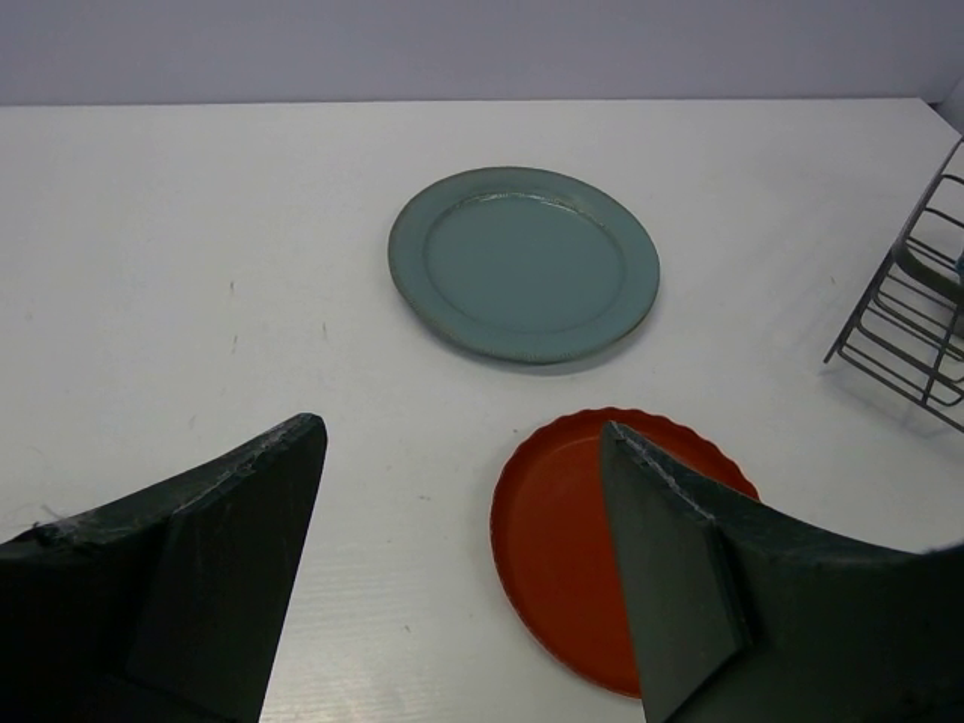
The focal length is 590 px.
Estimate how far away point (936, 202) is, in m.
0.597
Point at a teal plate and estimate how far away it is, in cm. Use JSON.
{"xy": [523, 264], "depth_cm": 48.3}
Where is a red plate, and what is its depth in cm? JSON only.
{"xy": [553, 556], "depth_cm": 34.8}
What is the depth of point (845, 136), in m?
0.659
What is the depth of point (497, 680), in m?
0.309
